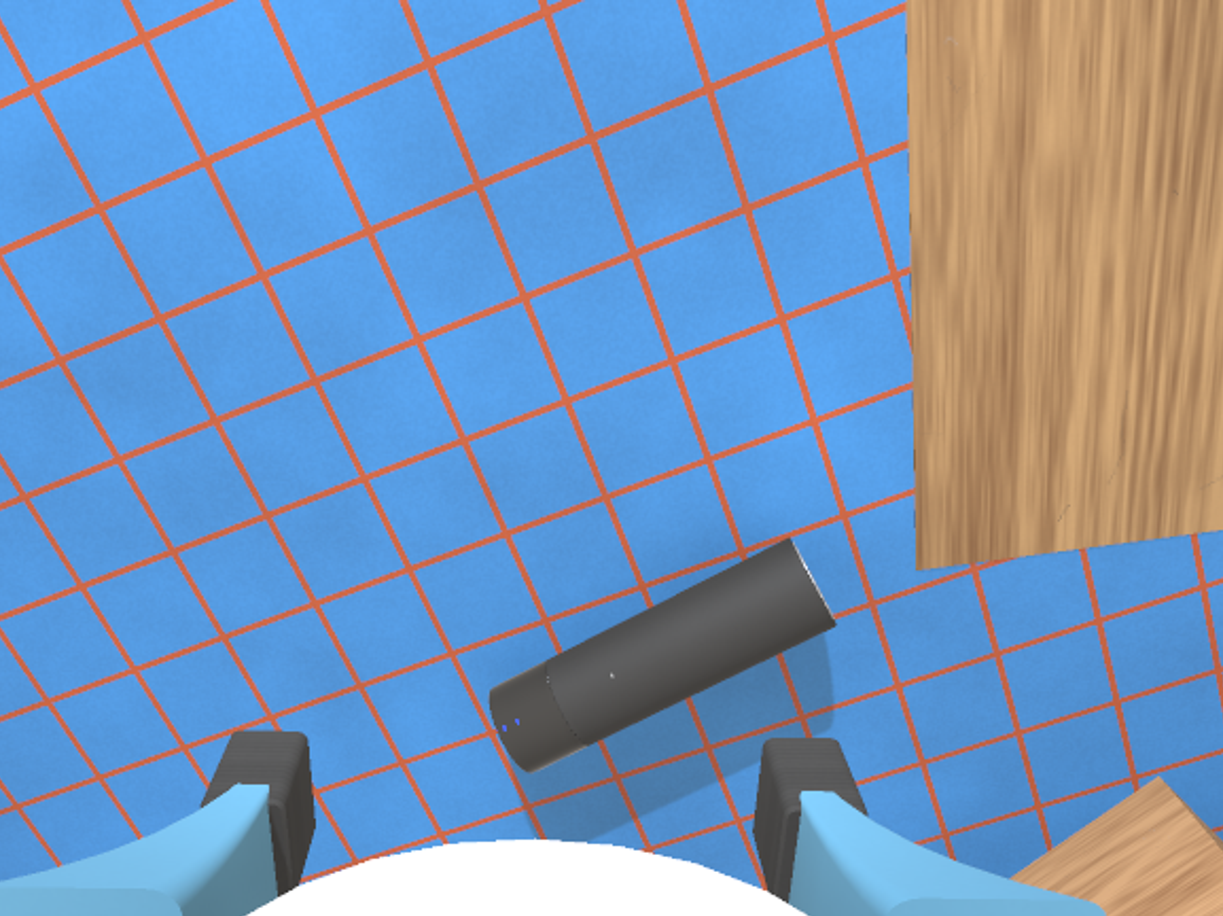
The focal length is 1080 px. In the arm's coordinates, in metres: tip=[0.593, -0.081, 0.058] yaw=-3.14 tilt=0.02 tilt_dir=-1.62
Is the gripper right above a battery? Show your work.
Battery: pixel (660, 658)
Spot straight below the gripper: (537, 588)
Error right in the picture ≈ 0.022 m
Error up in the picture ≈ -0.005 m
Picture right, in the arm's axes = (cos(yaw), sin(yaw)) = (cos(-3.14), sin(-3.14)) = (-1.000, -0.002)
Picture up, in the arm's axes = (-sin(yaw), cos(yaw)) = (0.002, -1.000)
Move = error right × picture right + error up × picture up = 0.022 × (-1.000, -0.002) + (-0.005) × (0.002, -1.000) = (-0.022, 0.005) m
New position = tip + move = (0.593, -0.081) + (-0.022, 0.005) = (0.571, -0.076) m
Distance to move = √((-0.022)² + 0.005²) = 0.023 m
Lined up (within 0.02 m)? 0.023 ≥ 0.02, so no
